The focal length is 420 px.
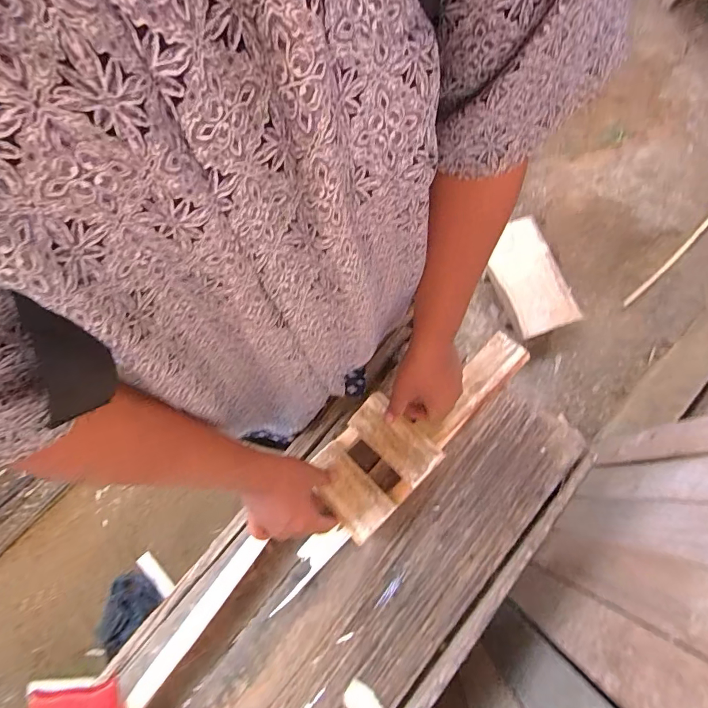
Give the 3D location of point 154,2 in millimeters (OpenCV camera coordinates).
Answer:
(-64, -113, 135)

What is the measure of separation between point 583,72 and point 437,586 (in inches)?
22.04

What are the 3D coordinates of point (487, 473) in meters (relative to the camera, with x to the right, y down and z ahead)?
(0.185, 0.165, 0.584)

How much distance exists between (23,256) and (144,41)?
89 mm

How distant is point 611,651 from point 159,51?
718 mm

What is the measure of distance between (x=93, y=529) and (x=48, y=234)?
50.10 inches

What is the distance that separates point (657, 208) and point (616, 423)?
2.088ft

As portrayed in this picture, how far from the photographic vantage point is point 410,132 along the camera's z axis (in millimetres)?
218

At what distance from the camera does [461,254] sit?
0.386 m

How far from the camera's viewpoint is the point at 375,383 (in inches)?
25.19

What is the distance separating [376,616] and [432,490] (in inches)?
6.92

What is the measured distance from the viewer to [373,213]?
0.267 m

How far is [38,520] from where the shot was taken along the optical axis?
4.065 feet

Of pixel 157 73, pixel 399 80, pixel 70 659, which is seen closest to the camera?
pixel 157 73

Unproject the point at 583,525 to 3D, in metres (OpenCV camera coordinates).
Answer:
(0.452, 0.338, 0.830)

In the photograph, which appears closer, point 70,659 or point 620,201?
point 70,659

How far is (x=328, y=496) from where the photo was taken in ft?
1.804

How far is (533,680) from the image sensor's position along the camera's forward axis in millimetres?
626

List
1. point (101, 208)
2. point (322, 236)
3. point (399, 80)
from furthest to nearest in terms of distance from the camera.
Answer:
1. point (322, 236)
2. point (399, 80)
3. point (101, 208)

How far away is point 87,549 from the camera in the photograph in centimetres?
115.5

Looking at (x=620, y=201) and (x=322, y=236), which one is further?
(x=620, y=201)

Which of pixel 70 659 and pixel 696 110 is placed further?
pixel 696 110

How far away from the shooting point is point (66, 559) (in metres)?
1.161
